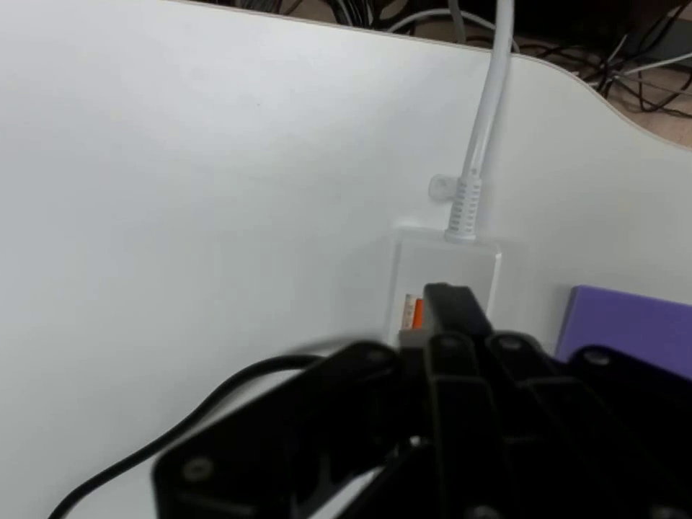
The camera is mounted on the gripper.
[request] What depth would a depth sensor at the camera report for point x=647, y=287? In cm, please. Just the number.
[reply] 27.0
[request] What depth would a depth sensor at the camera report for point x=397, y=29? In cm, please. Just the number.
[reply] 94.8
[request] What depth would a depth sensor at the camera report for point x=399, y=229? In cm, please. Just the number.
[reply] 27.7
[request] What depth would a depth sensor at the camera report for point x=476, y=76? In cm, please. Just the number.
[reply] 25.9
[request] What depth would a depth sensor at the camera report for point x=435, y=445? In cm, please. Just the number.
[reply] 8.5
[request] What depth would a depth sensor at the camera report for point x=65, y=233? In cm, please. Just the number.
[reply] 30.0
[request] Quick check: how far is point x=65, y=233 from point x=397, y=29? In cm, please. Just the number.
[reply] 80.1
